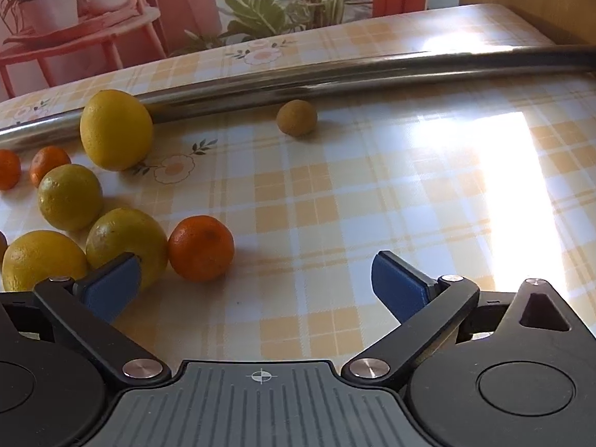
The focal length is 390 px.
Query: Give me the width of the small brown fruit at 299,115, please.
Result: 2.8cm
